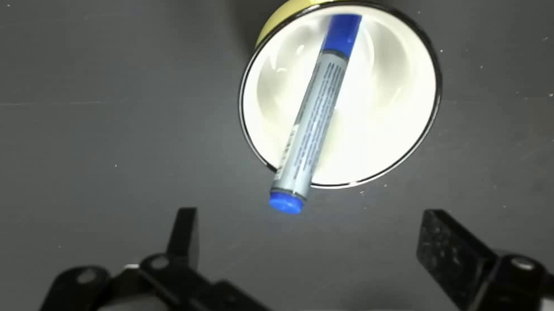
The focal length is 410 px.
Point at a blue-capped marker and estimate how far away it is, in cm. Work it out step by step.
Pixel: (300, 155)
Edges: (300, 107), (330, 116)
Apparent size = √((330 - 300)² + (116 - 107)²) = 31 px
Real size ≈ 1.6 cm
Depth = focal length × real size / apparent size = 410 × 1.6 / 31 = 21.2 cm
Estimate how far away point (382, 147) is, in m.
0.208
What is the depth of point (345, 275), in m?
0.373
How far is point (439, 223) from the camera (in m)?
0.146
